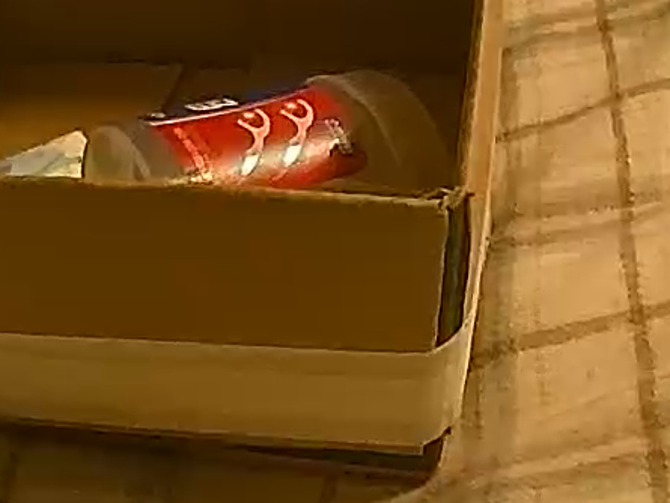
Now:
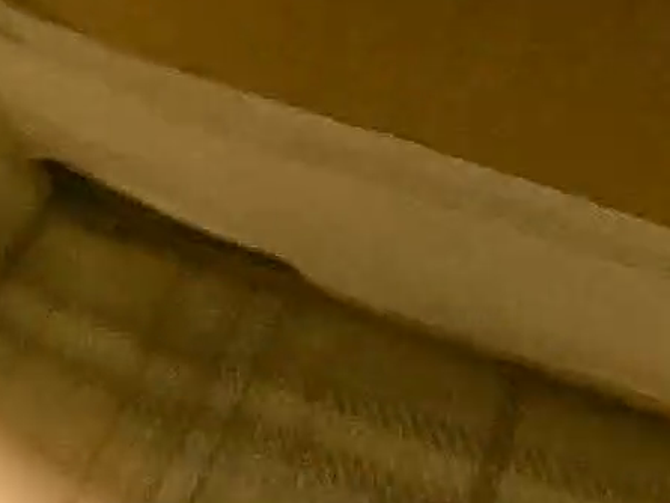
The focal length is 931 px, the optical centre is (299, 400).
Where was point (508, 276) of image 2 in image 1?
out of view
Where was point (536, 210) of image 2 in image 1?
out of view
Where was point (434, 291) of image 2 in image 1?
out of view
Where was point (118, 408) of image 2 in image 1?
out of view
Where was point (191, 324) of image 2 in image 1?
out of view
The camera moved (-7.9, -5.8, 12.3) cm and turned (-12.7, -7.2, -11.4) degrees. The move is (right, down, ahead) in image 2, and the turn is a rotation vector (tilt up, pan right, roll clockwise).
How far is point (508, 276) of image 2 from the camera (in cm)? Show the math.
Same point in image 1: out of view, so can't triangulate
Depth by eye: about 10.6 cm
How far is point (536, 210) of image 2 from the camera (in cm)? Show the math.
Same point in image 1: out of view, so can't triangulate
Depth by eye: about 9.3 cm
